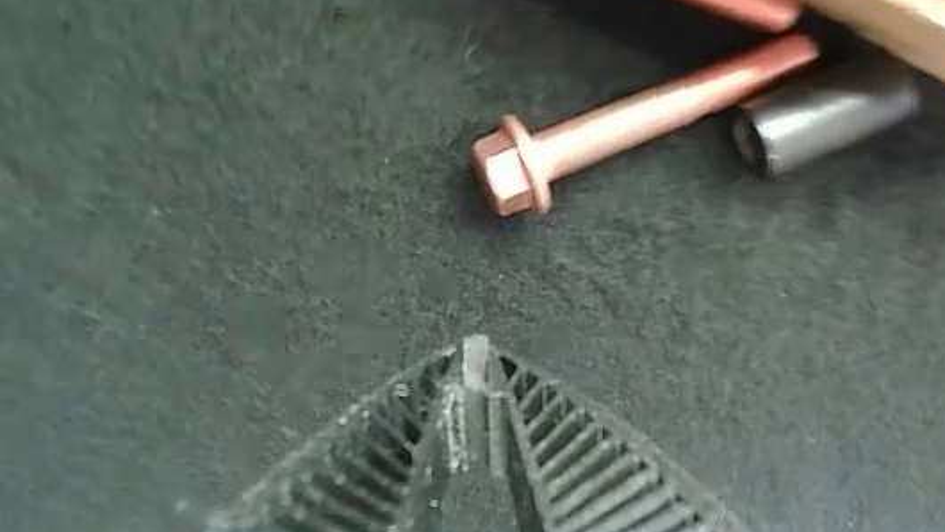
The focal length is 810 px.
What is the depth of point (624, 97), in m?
0.17
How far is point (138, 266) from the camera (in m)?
0.16
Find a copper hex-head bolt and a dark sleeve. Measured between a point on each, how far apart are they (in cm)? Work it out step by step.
Copper hex-head bolt: at (642, 122), depth ≈ 16.3 cm
Dark sleeve: at (829, 116), depth ≈ 17.2 cm
Offset across the image ≈ 4.1 cm
Depth offset = 17.2 − 16.3 = 0.9 cm
Distance = √(offset across the image² + depth offset²) = √(4.1² + 0.9²) = 4.2 cm
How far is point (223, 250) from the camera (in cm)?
15.8
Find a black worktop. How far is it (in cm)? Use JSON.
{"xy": [214, 108], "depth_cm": 15.2}
